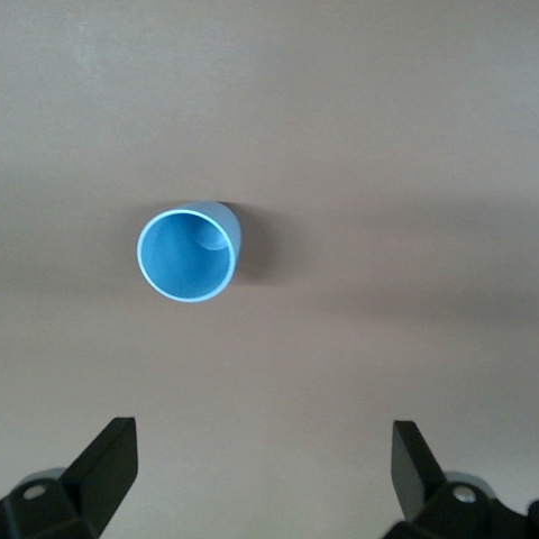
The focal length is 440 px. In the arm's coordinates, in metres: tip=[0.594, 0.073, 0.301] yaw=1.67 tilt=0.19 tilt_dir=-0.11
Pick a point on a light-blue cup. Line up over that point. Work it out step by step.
Light-blue cup: pixel (188, 246)
Where the gripper would land: (294, 242)
Error right in the image ~ -0.105 m
Error up in the image ~ 0.000 m
Image right, in the arm's axes = (cos(yaw), sin(yaw)) = (cos(1.67), sin(1.67)) = (-0.099, 0.995)
Image up, in the arm's axes = (-sin(yaw), cos(yaw)) = (-0.995, -0.099)
Move = error right * image right + error up * image up = -0.105 * (-0.099, 0.995) + 0.000 * (-0.995, -0.099) = (0.010, -0.104) m
Target = tip + move = (0.594, 0.073) + (0.010, -0.104) = (0.604, -0.031) m
Distance to move = sqrt(0.010**2 + (-0.104)**2) = 0.104 m
Already lined up (within 0.02 m)? 0.104 >= 0.02, so no
